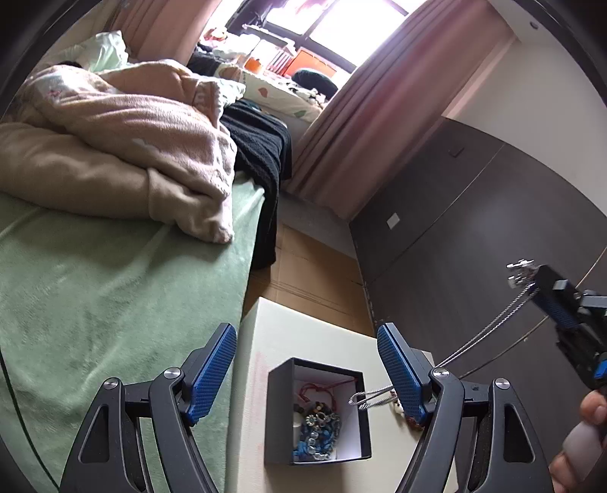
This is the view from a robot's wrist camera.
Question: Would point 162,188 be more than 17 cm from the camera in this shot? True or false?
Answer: true

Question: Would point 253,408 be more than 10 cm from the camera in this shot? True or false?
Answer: true

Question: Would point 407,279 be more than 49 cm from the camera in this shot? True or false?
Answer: true

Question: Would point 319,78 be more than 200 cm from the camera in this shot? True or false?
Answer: false

